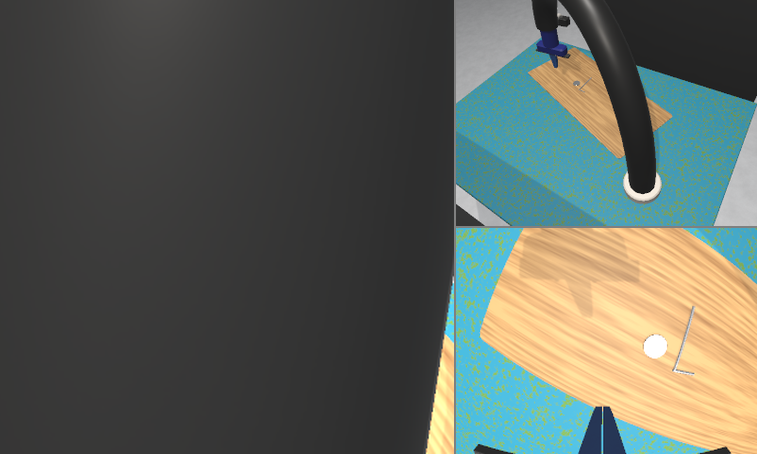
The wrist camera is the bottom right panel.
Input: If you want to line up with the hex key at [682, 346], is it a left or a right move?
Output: Easy: right.
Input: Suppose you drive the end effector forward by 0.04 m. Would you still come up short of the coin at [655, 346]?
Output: yes
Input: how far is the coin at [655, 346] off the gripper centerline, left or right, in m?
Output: Best guess: 0.052 m to the right.
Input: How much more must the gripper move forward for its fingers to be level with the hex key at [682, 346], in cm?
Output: I'd say 6.9 cm.
